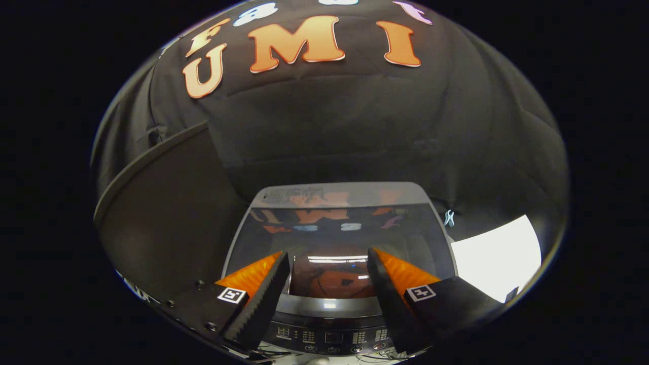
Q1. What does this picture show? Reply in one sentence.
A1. A fisheye view shows a gripper with orange and black fingers in front of a grey machine with a glossy dark top, with colourful letters on black cloth behind it.

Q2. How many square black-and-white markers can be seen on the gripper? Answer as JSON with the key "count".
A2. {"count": 2}

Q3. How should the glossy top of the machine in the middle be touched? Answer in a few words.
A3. Gently, without scratching or pressing hard.

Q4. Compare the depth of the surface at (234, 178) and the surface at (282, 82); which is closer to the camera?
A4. surface at (282, 82)

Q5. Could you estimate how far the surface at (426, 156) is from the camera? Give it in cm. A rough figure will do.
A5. 76

